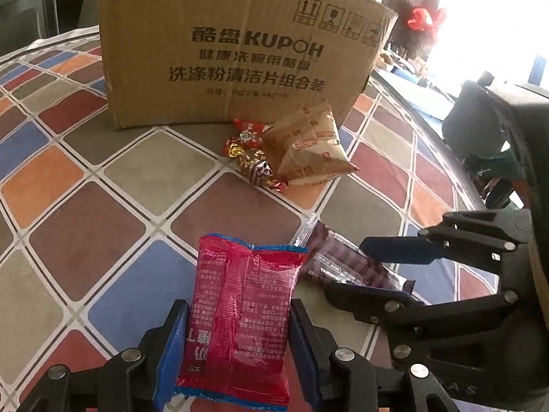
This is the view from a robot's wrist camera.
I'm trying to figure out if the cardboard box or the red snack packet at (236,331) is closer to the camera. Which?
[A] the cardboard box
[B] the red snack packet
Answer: B
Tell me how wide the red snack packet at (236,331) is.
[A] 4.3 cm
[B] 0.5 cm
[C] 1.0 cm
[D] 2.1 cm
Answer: A
